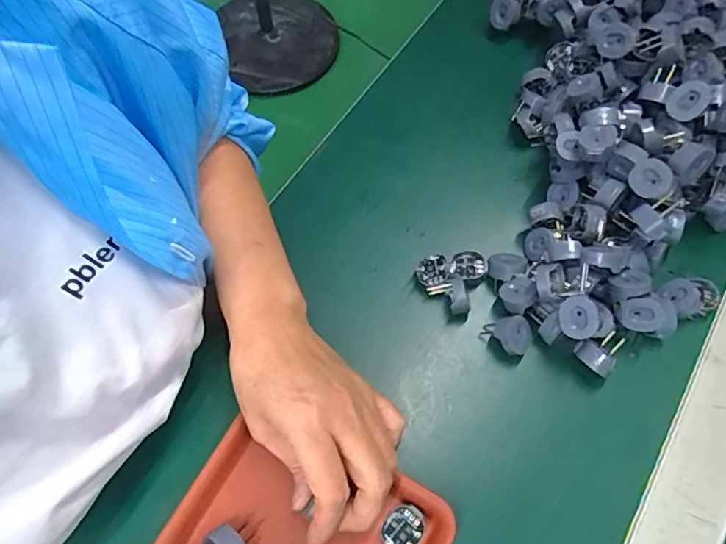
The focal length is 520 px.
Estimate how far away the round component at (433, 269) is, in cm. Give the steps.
Edge pixels: (431, 255), (431, 287)
Actual span ≈ 2.5 cm
Span in pixels = 287 - 255 = 32 px
Depth = focal length * actual span / span in pixels = 520 * 2.5 / 32 = 40.6 cm
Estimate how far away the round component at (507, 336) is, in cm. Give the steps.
Edge pixels: (479, 335), (532, 335)
Actual span ≈ 3.9 cm
Span in pixels = 532 - 479 = 53 px
Depth = focal length * actual span / span in pixels = 520 * 3.9 / 53 = 38.3 cm
